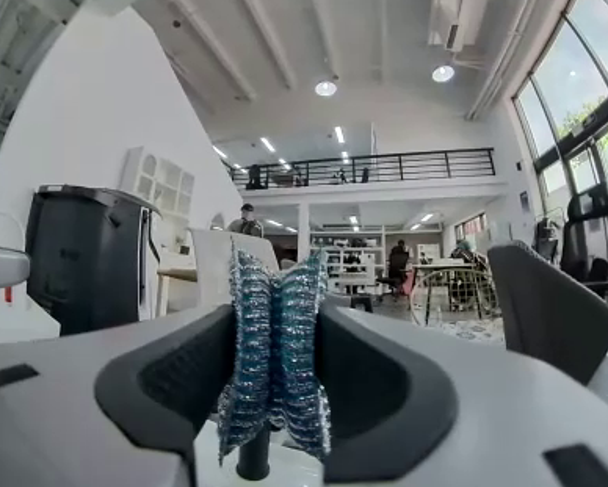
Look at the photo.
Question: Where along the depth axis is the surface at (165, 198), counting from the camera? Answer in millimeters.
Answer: 2519 millimeters

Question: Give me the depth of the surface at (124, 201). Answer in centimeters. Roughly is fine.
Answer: 98 centimeters

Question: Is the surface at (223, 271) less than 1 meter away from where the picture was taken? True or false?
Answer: true

